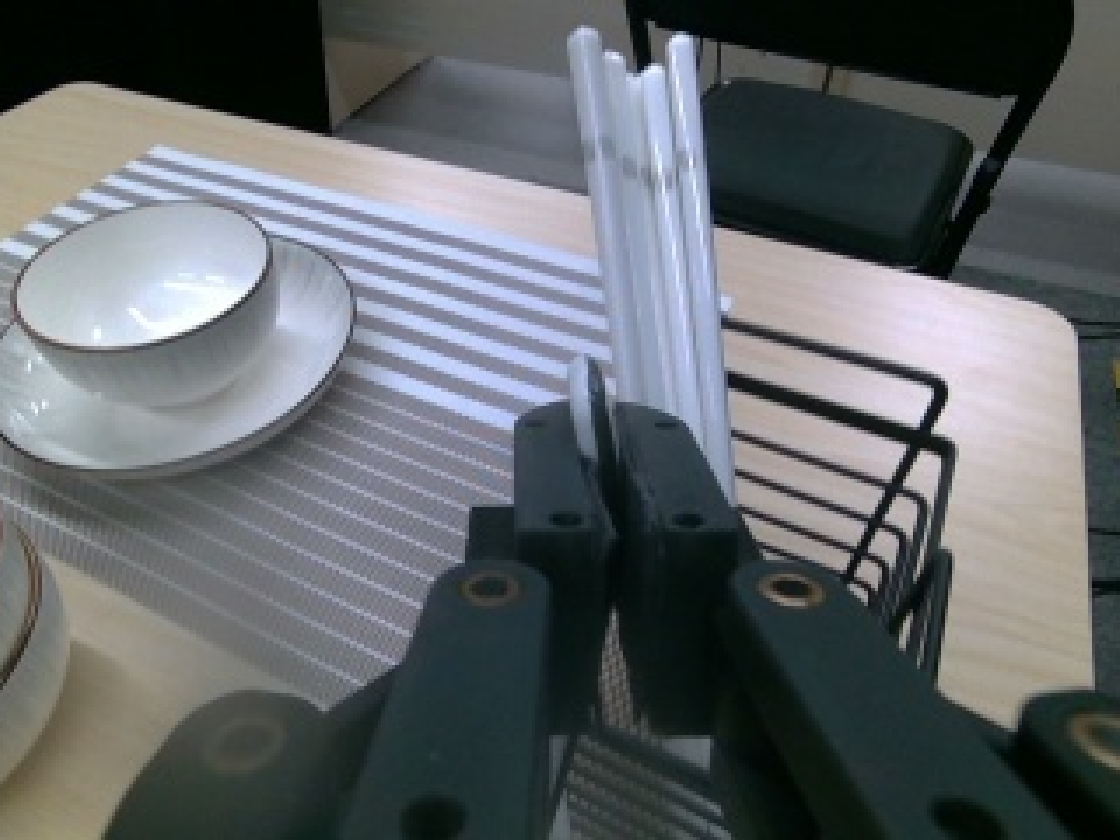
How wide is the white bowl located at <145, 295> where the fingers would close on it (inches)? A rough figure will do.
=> ~4 inches.
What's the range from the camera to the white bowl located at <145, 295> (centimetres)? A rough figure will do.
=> ~38 centimetres.
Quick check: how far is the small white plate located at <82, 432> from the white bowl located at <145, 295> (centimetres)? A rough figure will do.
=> ~7 centimetres.
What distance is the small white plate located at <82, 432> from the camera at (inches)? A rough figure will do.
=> ~15 inches.
